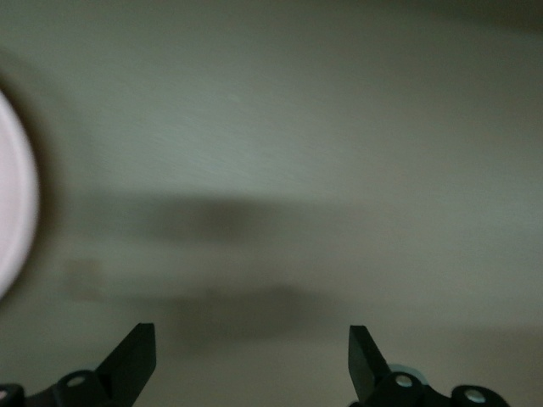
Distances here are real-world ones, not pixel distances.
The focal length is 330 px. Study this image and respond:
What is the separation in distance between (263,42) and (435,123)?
141 millimetres

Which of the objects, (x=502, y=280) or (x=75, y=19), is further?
(x=502, y=280)

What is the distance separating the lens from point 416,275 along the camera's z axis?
0.829ft

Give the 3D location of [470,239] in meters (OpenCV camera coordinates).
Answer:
(0.155, 0.026, 0.258)

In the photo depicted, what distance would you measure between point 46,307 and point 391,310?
244 mm

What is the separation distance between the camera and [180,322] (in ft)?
0.753

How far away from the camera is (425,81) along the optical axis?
0.801ft

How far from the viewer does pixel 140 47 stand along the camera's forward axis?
21.5 cm

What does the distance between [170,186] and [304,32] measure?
0.465ft

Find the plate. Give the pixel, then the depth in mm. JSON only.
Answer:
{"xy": [13, 196], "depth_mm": 193}

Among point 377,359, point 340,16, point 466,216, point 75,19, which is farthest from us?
point 466,216

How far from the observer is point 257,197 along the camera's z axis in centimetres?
23.2

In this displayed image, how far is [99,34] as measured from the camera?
8.30 inches

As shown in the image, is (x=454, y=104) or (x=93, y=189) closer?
(x=93, y=189)

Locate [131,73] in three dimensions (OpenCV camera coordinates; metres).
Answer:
(-0.094, -0.088, 0.215)

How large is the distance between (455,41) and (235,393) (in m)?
0.308

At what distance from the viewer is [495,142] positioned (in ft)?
0.838

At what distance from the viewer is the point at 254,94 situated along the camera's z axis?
0.228 metres
